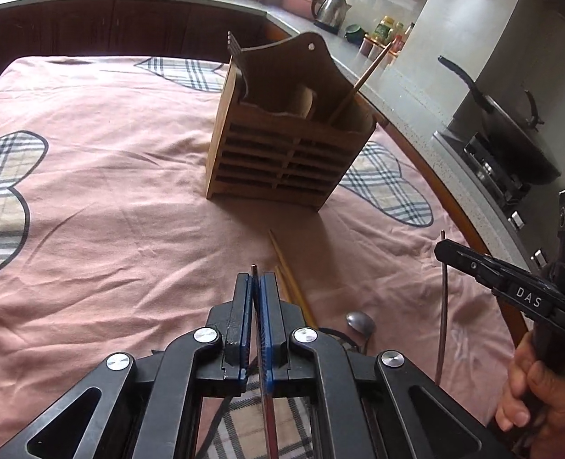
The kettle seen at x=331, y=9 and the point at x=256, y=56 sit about 1.389 m from each other.
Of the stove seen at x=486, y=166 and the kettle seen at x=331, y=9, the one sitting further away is the kettle.
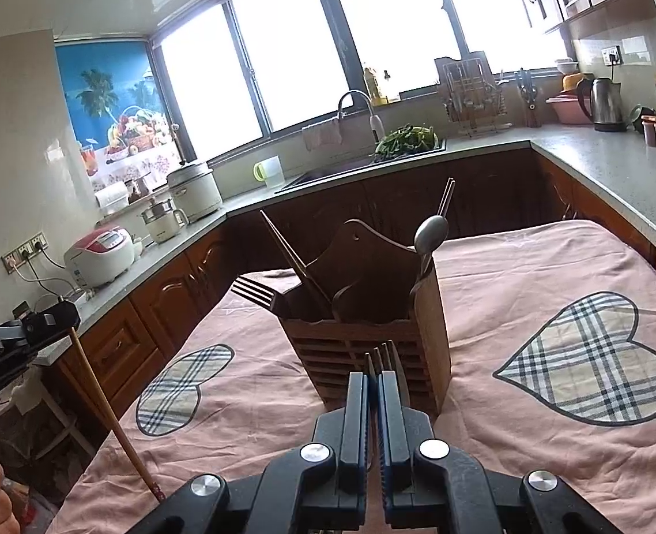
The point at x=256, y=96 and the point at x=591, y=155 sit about 2.041 m from each other.
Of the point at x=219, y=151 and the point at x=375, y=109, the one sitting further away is the point at x=219, y=151.
